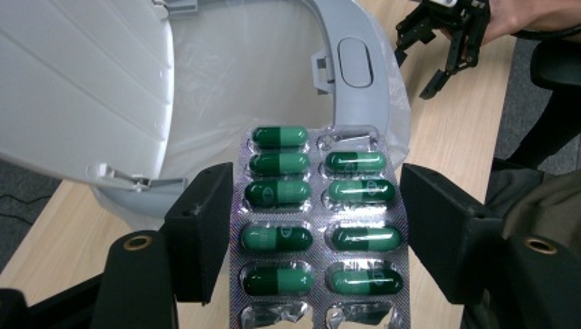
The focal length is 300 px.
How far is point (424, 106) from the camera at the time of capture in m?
0.457

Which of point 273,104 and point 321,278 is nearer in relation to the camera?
point 321,278

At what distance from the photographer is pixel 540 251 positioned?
0.061 meters

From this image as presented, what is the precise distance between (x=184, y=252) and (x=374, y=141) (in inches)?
2.62

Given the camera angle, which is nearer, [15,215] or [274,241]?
[274,241]

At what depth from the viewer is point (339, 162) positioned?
0.090 metres

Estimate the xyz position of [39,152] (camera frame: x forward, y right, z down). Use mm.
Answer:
(122, -104, -5)

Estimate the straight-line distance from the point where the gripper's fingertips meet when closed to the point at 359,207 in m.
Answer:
0.029

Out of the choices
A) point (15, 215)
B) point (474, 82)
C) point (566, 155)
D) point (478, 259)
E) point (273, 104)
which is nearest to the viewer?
point (478, 259)

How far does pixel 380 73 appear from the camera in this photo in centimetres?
19.9

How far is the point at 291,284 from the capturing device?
76 millimetres

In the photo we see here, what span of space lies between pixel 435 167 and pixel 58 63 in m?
0.428

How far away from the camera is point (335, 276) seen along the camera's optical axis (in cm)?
7.8

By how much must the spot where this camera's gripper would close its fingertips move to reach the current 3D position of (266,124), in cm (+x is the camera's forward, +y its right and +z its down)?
(19.7, -3.5, -5.0)

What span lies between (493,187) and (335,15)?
0.455 metres

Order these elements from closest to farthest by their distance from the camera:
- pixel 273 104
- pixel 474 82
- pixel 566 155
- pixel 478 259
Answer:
1. pixel 478 259
2. pixel 273 104
3. pixel 474 82
4. pixel 566 155

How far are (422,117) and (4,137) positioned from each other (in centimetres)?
46.4

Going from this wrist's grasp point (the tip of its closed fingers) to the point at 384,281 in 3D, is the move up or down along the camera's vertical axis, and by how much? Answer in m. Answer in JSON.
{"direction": "down", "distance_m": 0.023}

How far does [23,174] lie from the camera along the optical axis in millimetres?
1225

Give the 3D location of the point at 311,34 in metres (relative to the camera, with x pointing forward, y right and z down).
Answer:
(0.250, 0.018, -0.109)

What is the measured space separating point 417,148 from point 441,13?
17.9 centimetres

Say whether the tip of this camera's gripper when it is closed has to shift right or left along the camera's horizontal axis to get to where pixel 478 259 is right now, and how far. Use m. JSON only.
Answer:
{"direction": "right", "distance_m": 0.034}

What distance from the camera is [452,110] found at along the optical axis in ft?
1.478

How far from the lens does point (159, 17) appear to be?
0.771ft

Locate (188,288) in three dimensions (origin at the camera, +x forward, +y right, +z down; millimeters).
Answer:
(71, -24, 29)

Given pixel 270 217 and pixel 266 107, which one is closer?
pixel 270 217

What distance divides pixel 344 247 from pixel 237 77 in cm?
24.4
